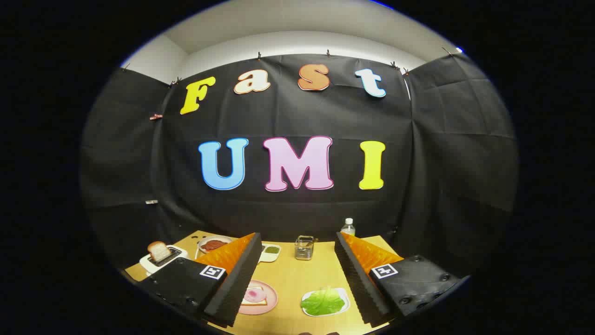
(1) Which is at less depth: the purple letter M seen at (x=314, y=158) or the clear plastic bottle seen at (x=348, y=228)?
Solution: clear plastic bottle
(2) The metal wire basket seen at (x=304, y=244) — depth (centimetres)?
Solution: 60.3
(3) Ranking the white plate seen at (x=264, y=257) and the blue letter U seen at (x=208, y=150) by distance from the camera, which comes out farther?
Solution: blue letter U
